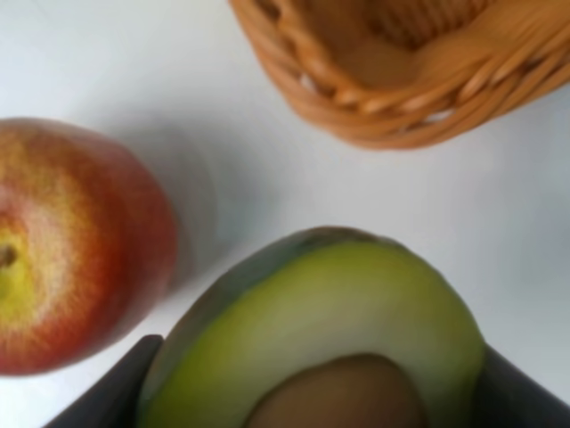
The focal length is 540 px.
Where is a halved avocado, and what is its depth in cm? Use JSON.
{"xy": [327, 294], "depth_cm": 9.2}
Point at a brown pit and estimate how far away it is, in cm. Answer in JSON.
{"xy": [361, 391], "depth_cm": 8.7}
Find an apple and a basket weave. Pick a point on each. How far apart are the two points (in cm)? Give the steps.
Apple: pixel (87, 226), depth ≈ 15.1 cm
Basket weave: pixel (385, 73), depth ≈ 14.7 cm
Difference in the image plane ≈ 9.2 cm
Depth difference = 15.1 - 14.7 = 0.4 cm
Distance = √(difference in the image plane² + depth difference²) = √(9.2² + 0.4²) = 9.2 cm
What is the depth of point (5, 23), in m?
0.220
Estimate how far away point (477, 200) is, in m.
0.205
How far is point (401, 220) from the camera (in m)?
0.209
